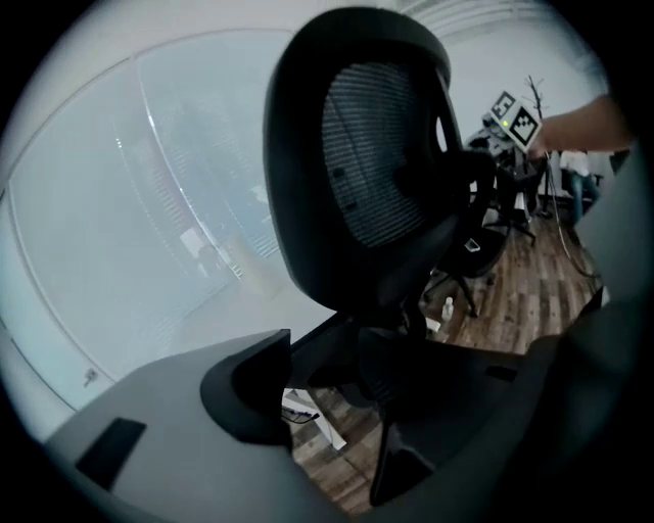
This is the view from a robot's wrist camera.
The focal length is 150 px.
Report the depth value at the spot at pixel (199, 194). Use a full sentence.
The distance between the lens and the spot at pixel (199, 194) is 525 mm.

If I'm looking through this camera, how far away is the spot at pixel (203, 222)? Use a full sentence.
From the viewpoint of this photo, the spot at pixel (203, 222) is 559 mm away.

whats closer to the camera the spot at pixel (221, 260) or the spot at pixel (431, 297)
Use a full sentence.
Looking at the spot at pixel (221, 260) and the spot at pixel (431, 297), what sits nearer the lens is the spot at pixel (221, 260).

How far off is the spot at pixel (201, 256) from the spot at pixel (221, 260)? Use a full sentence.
In the real scene, the spot at pixel (221, 260) and the spot at pixel (201, 256) are separated by 90 mm, point to point.

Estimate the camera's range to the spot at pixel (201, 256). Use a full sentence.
The camera is separated from the spot at pixel (201, 256) by 578 mm.

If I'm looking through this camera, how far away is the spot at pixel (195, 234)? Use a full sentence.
Relative to the camera, the spot at pixel (195, 234) sits at a depth of 548 mm.

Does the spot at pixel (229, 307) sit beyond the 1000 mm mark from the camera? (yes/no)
no

